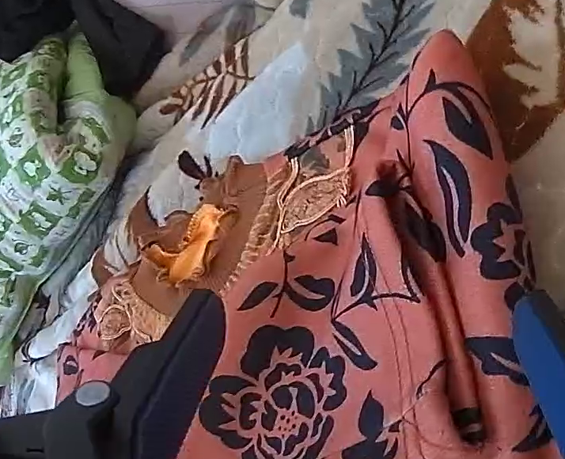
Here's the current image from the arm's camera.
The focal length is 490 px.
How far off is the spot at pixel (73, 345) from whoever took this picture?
43.8 cm.
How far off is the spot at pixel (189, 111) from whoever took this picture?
44.9 cm.
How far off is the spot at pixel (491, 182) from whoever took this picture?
14.5 cm.
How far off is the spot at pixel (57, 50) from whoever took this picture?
53.9 cm.
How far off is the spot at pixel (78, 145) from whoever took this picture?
45.9 cm.
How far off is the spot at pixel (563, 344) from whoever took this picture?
8.4 cm.
